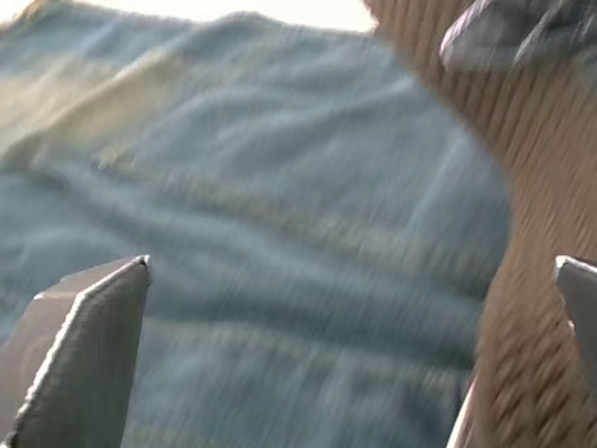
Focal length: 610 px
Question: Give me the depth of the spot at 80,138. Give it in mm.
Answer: Its depth is about 295 mm.

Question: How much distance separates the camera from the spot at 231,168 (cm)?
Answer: I'd estimate 26.2 cm.

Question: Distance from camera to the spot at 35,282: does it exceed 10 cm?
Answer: yes

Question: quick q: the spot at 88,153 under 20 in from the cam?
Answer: yes

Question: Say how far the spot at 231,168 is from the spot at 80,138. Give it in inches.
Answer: It comes to 3.4 in.

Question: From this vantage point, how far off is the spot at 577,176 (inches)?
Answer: Roughly 6.1 in.

